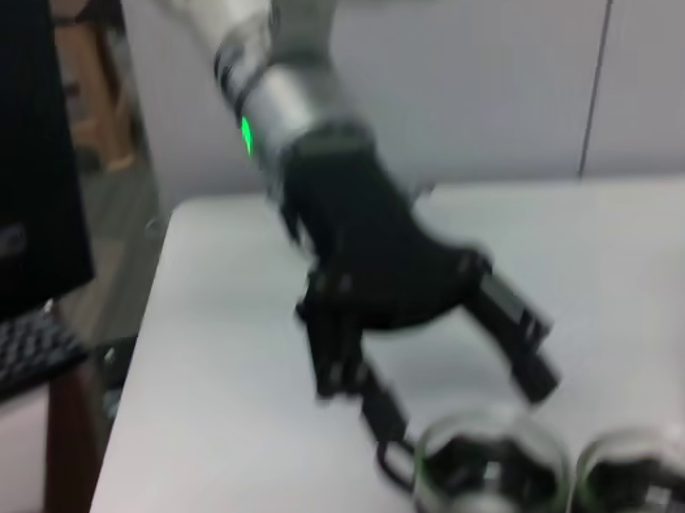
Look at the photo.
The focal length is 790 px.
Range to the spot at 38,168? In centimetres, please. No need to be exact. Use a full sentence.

The depth of the spot at 38,168 is 69 cm.

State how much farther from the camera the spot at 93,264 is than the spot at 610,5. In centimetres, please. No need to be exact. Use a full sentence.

The front-to-back separation from the spot at 610,5 back to the spot at 93,264 is 15 cm.

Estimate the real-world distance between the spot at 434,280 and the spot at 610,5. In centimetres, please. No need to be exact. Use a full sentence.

The 3D distance between the spot at 434,280 and the spot at 610,5 comes to 42 cm.

